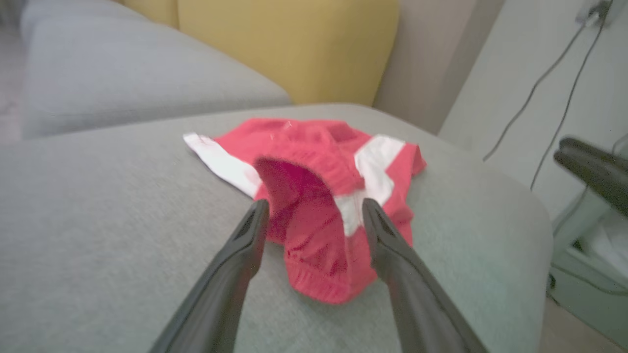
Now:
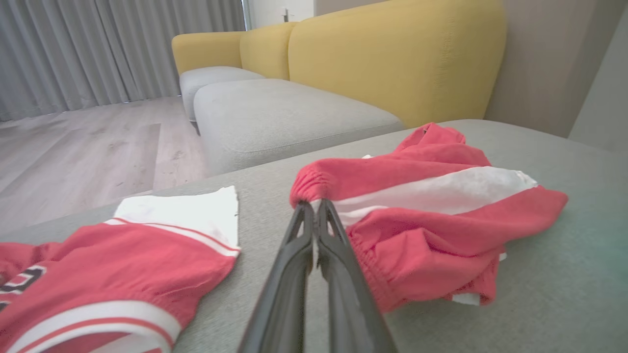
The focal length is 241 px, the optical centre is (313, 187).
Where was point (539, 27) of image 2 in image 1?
[425, 20]
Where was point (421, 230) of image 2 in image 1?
moved
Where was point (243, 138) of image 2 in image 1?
[59, 95]
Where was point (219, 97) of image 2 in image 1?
[58, 34]
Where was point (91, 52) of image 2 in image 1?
out of view
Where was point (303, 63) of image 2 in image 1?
[194, 12]
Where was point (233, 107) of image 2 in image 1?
[68, 50]
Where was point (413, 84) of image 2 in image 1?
[303, 56]
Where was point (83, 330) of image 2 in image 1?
out of view
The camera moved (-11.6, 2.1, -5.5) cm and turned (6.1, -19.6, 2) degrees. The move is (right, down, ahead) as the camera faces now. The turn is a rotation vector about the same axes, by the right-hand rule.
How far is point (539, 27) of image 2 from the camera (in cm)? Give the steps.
In image 1: (425, 20)
Lens distortion: too large to triangulate
Depth by eye ≈ 66.1 cm
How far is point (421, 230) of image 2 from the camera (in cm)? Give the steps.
In image 1: it moved, so can't triangulate
Depth by eye ≈ 11.7 cm
